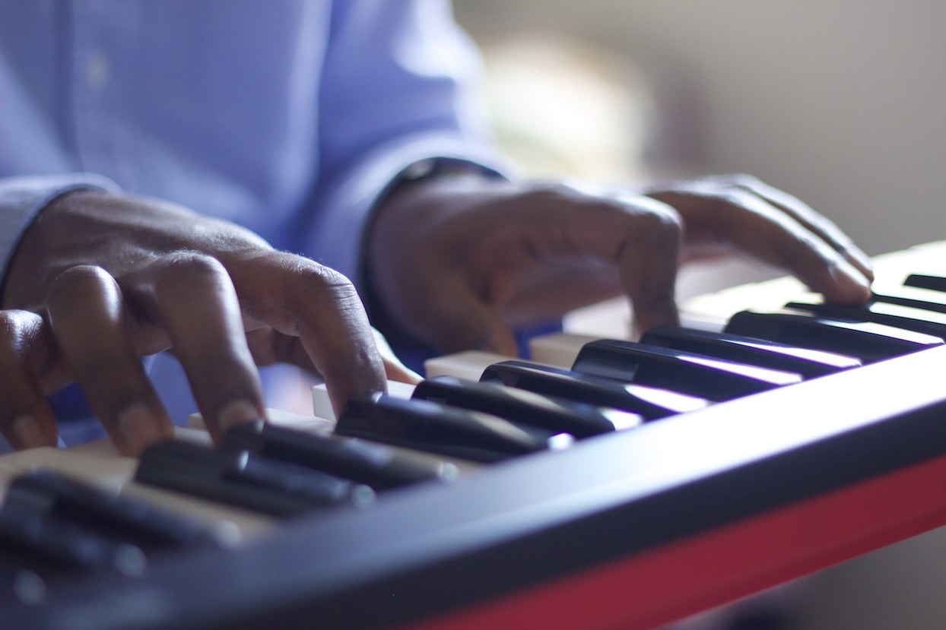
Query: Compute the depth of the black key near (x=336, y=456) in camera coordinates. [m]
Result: 0.479
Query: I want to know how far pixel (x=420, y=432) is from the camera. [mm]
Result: 517
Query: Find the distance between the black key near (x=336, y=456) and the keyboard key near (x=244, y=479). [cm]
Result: 3.0
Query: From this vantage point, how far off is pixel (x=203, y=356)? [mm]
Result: 525
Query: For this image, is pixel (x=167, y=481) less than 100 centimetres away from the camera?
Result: yes
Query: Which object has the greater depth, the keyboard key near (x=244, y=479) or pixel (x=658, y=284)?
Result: pixel (x=658, y=284)
